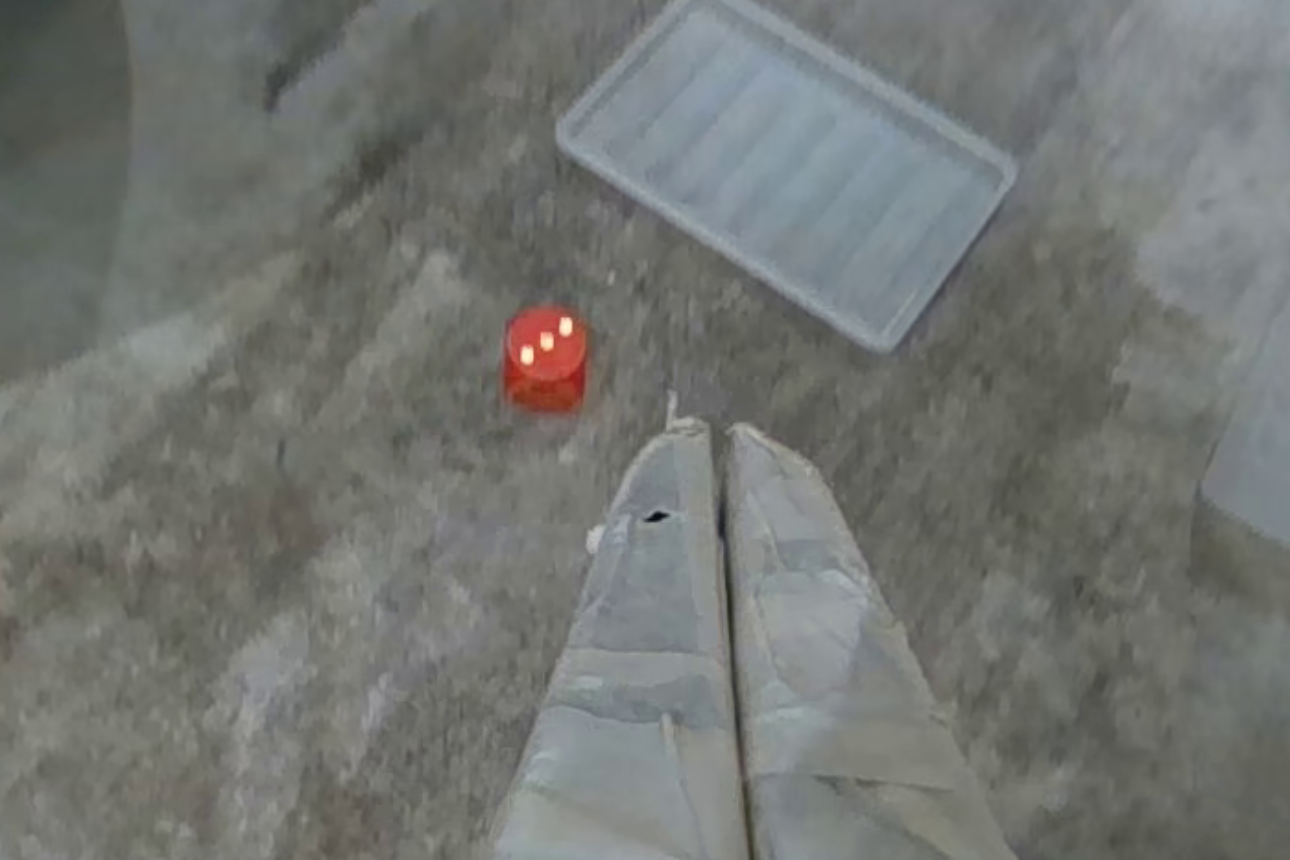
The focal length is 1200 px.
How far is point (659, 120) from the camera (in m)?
0.82
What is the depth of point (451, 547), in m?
0.71
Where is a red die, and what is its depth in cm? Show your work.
Position in the image: (547, 340)
Edges: (541, 411), (548, 307)
Apparent size = √((548 - 541)² + (411 - 307)²) = 104 px
Real size ≈ 6.1 cm
Depth = focal length · real size / apparent size = 1200 · 6.1 / 104 = 70.4 cm
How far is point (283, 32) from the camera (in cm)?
83.7
